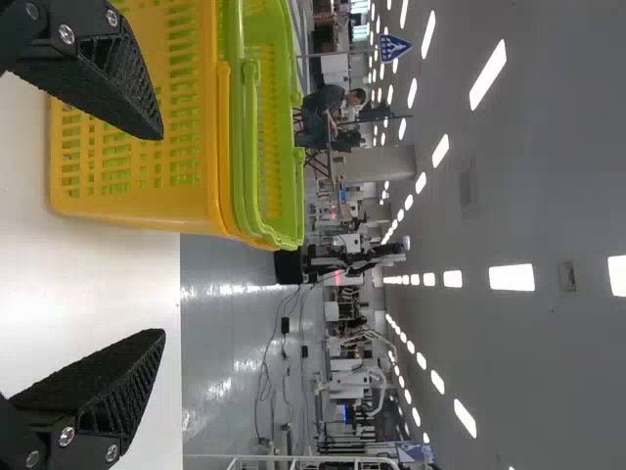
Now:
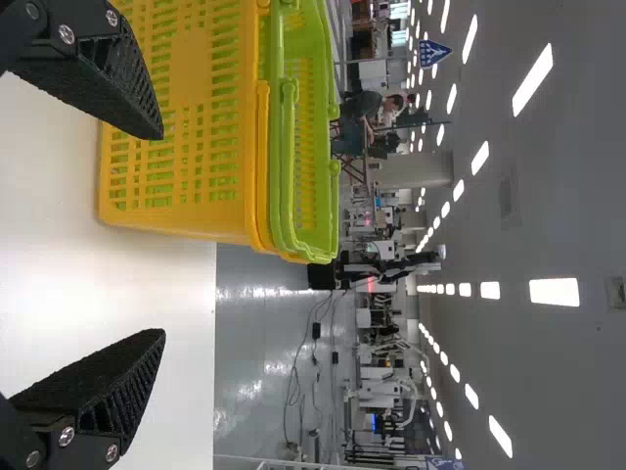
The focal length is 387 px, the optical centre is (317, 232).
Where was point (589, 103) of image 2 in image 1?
[540, 97]
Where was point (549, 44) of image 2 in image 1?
[502, 41]
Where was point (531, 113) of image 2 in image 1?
[488, 106]
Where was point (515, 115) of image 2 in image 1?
[473, 108]
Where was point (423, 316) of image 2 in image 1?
[389, 307]
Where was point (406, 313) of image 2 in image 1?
[373, 305]
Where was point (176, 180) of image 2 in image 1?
[134, 165]
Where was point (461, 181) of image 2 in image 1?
[423, 174]
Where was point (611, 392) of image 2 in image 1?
[564, 369]
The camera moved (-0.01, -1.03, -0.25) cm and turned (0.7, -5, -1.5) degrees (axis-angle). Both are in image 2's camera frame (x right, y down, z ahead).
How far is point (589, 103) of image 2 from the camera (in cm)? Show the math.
In image 1: (540, 97)
Lens distortion: small
Without the rotation = (540, 97) rotated by (-0.7, 5, 1.5) degrees = (590, 101)
Shift in y = 101 - 103 = -2 px, too small to triangulate
Depth by eye ≈ 328.7 cm
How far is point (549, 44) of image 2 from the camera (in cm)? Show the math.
In image 1: (502, 41)
Lens distortion: small
Without the rotation = (502, 41) rotated by (-0.7, 5, 1.5) degrees = (549, 43)
Shift in y = 43 - 44 = -1 px, too small to triangulate
Depth by eye ≈ 398.0 cm
